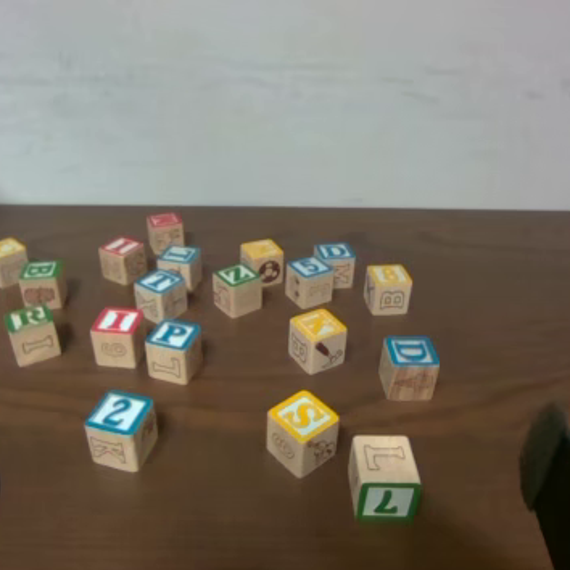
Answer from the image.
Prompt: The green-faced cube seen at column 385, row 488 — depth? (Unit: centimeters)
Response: 25.1 cm

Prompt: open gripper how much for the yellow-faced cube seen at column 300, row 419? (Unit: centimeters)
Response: 4.0 cm

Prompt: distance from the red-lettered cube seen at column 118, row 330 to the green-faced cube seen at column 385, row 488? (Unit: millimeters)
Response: 197 mm

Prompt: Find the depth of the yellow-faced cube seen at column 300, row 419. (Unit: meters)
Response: 0.281 m

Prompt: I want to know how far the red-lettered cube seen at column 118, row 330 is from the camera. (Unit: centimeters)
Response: 35.2 cm

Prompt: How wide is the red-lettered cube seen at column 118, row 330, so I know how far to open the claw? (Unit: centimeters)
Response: 3.5 cm

